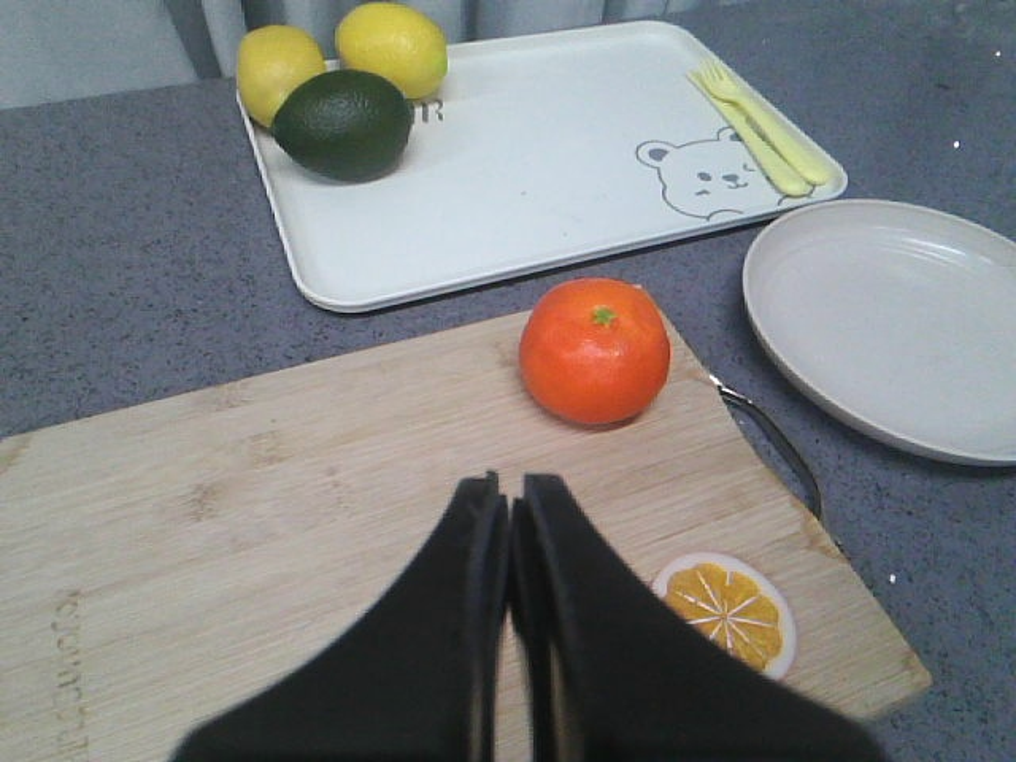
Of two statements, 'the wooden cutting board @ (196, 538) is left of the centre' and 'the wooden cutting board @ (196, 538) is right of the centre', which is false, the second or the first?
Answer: the second
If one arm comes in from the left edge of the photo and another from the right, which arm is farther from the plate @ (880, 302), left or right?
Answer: left
